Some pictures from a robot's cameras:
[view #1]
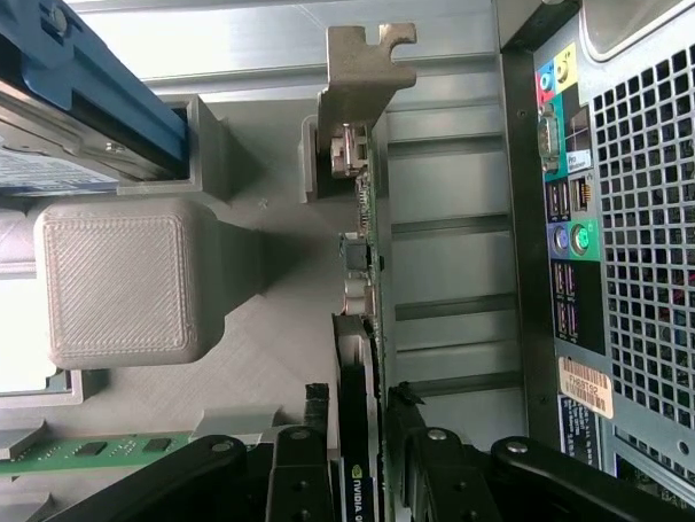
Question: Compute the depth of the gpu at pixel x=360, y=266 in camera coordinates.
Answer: Somewhere near 14.6 cm.

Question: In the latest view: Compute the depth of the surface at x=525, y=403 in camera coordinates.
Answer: 21.5 cm.

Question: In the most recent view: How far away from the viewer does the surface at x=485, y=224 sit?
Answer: 22.4 cm.

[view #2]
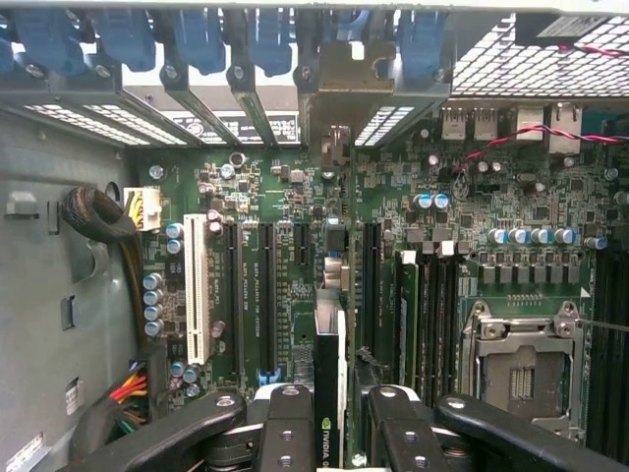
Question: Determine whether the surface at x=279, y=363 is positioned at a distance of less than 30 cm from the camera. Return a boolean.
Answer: True

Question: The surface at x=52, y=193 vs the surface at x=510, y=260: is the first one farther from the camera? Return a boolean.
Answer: False

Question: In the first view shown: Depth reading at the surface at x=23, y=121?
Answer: Somewhere near 9.9 cm.

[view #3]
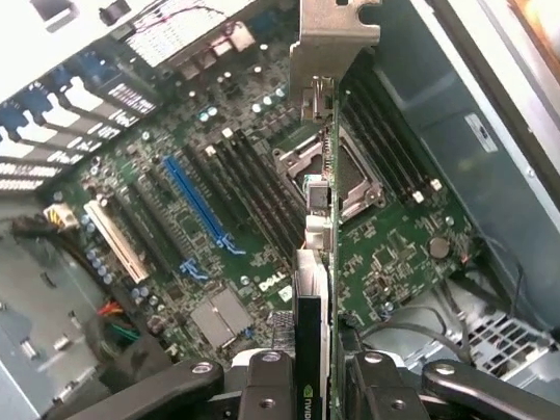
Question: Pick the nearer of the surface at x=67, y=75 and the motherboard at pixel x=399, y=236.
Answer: The nearer one is the surface at x=67, y=75.

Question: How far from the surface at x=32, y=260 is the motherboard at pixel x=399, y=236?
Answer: Somewhere around 31.8 cm.

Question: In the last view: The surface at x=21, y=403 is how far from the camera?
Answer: I'd estimate 25.0 cm.

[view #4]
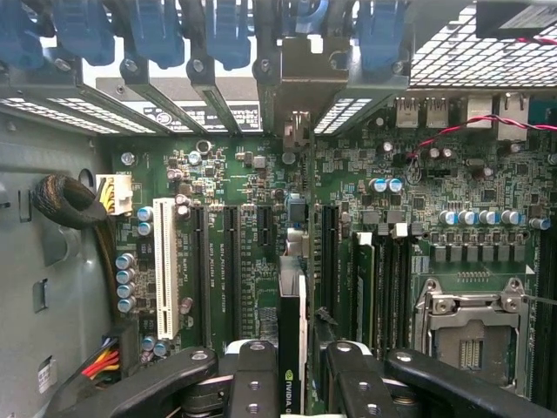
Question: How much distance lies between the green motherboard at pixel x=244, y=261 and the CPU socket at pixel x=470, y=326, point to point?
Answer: Straight line: 15.4 cm.

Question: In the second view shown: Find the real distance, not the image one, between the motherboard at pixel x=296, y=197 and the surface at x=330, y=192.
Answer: The distance is about 2.0 cm.

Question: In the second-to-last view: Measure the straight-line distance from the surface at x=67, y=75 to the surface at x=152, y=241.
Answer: Roughly 17.0 cm in a straight line.

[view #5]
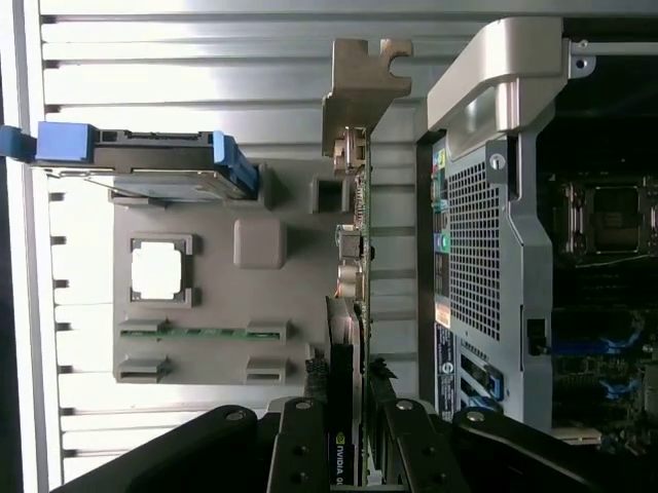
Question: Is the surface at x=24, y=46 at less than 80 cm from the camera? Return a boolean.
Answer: True

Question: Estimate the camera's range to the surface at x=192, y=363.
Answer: Estimated at 36.9 cm.

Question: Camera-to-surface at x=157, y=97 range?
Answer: It's roughly 37.1 cm from the lens.

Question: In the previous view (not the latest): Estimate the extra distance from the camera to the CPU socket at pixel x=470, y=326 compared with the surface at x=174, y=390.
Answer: Around 13.7 cm, I think.

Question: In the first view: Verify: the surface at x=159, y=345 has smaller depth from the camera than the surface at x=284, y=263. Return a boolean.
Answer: True

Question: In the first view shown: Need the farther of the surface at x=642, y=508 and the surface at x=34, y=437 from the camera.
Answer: The surface at x=34, y=437, it's more distant.

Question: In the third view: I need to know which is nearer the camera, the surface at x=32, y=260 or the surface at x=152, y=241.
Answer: The surface at x=32, y=260 is nearer the lens.

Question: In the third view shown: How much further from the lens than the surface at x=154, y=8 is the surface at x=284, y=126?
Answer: Roughly 14.3 cm farther from the camera.

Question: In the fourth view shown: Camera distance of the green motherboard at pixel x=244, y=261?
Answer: Maybe 21.9 cm.

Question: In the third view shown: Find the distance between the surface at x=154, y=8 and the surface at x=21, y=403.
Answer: I'd say 24.8 cm.

